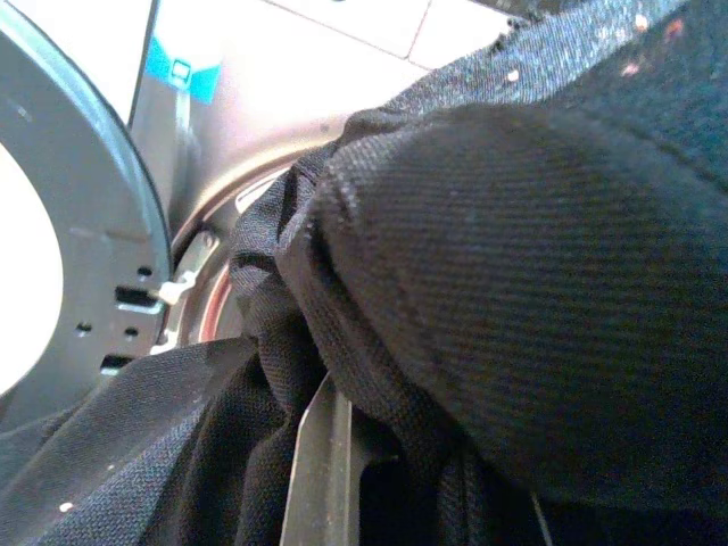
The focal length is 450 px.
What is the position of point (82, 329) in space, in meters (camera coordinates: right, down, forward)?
(-0.203, 0.038, 0.319)

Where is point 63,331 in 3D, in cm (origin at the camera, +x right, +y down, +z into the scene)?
(-21.1, 3.9, 31.0)

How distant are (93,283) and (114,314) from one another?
0.099ft

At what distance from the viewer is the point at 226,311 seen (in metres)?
0.364

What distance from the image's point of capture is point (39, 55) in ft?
0.755

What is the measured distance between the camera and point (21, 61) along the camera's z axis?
22.7 cm

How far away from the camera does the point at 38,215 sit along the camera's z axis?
265 mm

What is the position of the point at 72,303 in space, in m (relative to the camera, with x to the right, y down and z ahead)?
(-0.200, 0.018, 0.303)

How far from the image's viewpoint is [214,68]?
0.288m

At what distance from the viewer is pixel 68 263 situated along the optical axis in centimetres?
28.8

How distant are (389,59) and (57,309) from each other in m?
0.274

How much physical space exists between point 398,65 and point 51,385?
0.333m

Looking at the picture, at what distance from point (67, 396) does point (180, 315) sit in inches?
4.02

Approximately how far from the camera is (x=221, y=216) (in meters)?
0.329

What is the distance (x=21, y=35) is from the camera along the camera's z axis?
0.225 metres

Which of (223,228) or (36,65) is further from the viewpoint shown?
(223,228)

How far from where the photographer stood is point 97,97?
0.853 ft
